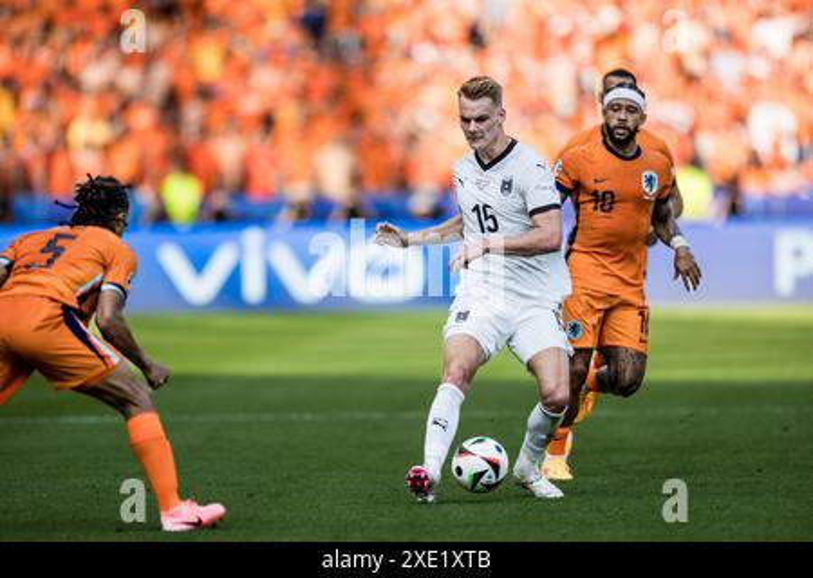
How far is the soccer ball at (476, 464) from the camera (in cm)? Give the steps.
Opposite edges: (451, 464), (509, 464)
Actual size ≈ 29.2 cm
Size in the image = 509 − 451 = 58 px
Focal length ≈ 3360 px
Distance from the camera = focal length × actual size / size in the image = 3360 × 29.2 / 58 = 1691.6 cm
